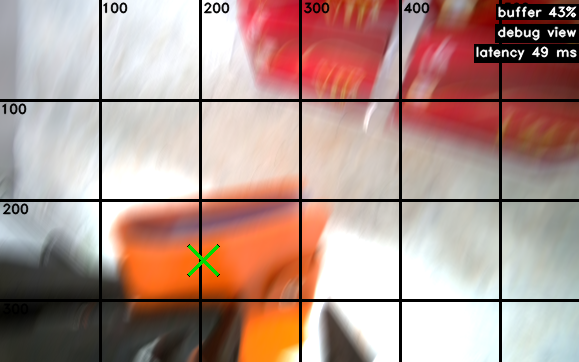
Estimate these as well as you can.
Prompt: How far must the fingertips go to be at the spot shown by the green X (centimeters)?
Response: 4.8

